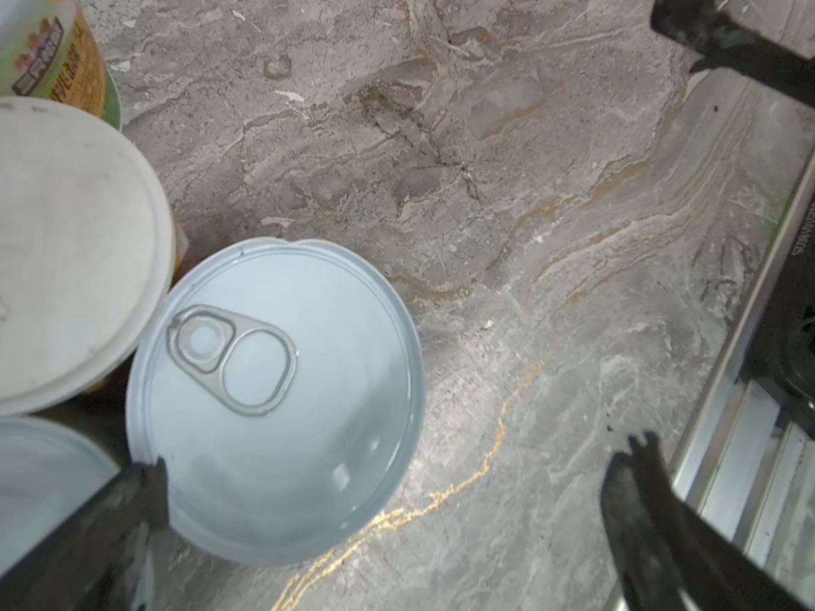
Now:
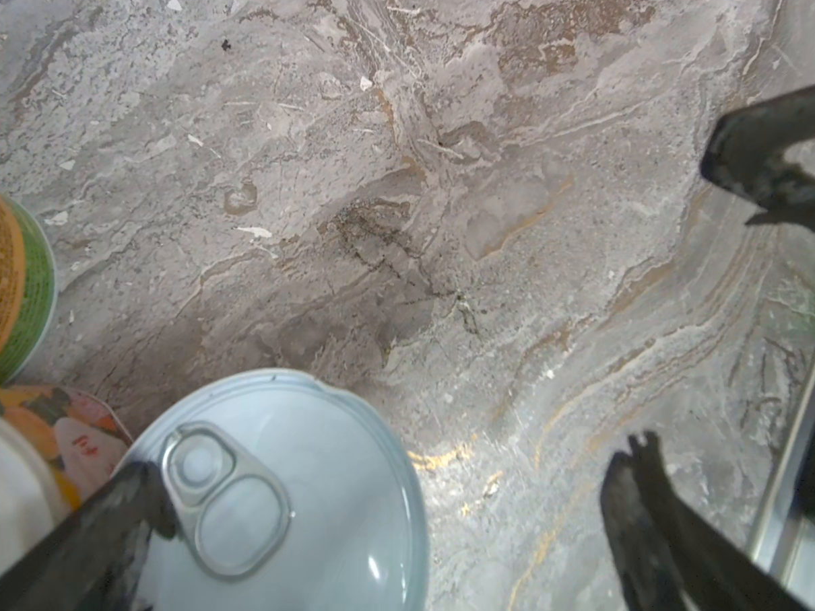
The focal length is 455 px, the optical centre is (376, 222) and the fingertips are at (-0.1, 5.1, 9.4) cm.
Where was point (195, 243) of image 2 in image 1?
[239, 99]
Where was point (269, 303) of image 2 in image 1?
[301, 155]
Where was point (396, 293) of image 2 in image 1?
[409, 158]
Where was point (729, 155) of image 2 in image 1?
[672, 5]
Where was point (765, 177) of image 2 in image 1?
[702, 23]
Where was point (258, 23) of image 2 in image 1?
out of view
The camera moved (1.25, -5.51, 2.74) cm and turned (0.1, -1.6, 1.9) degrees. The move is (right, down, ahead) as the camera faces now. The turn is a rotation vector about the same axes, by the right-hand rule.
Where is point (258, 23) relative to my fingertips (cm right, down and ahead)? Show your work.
Match in image 1: out of view, so can't triangulate
Depth ≈ 20.1 cm
Right of the camera ≈ -5.2 cm
Down from the camera ≈ -8.2 cm
From the fingertips = (right, down, depth) - fingertips = (-5.2, -8.2, 20.1) - (-0.1, 5.1, 9.4) = (-5.1, -13.3, 10.7) cm
Is that point where the fingertips would close? no
